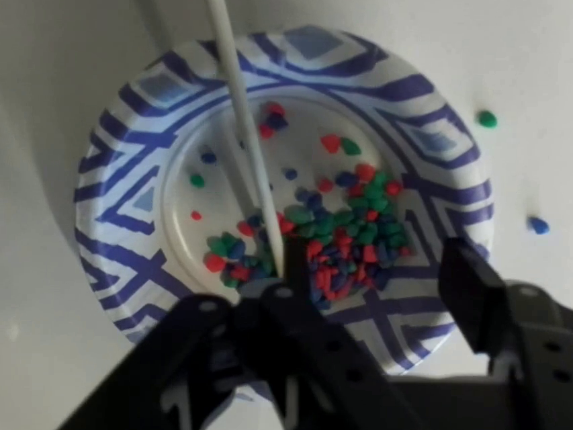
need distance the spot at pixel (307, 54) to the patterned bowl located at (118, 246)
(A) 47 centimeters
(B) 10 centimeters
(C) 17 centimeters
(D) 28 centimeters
(B) 10 centimeters

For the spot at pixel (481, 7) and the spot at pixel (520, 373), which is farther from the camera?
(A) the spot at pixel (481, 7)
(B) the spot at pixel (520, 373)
(A) the spot at pixel (481, 7)

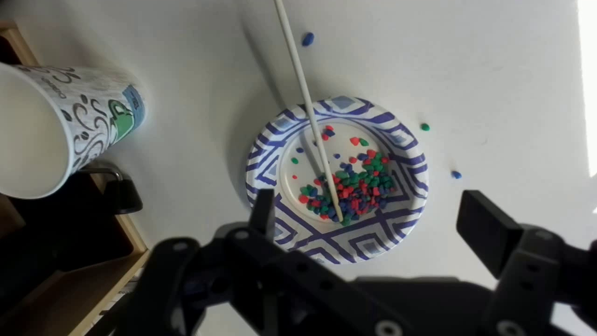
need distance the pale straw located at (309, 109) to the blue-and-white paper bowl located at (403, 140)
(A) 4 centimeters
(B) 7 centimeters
(B) 7 centimeters

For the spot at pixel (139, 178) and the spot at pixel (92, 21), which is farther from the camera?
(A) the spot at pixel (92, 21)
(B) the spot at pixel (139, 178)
(B) the spot at pixel (139, 178)

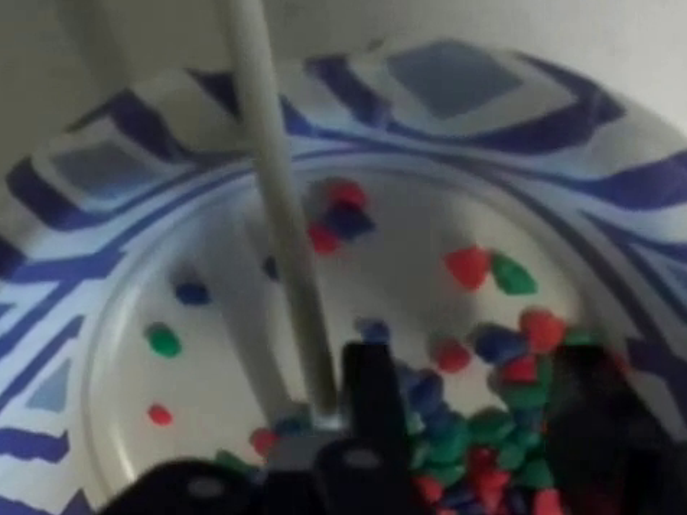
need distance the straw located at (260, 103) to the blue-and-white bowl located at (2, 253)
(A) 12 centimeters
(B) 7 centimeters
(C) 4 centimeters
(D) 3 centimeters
(C) 4 centimeters

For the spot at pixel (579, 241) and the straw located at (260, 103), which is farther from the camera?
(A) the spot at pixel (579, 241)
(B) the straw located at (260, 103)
(A) the spot at pixel (579, 241)

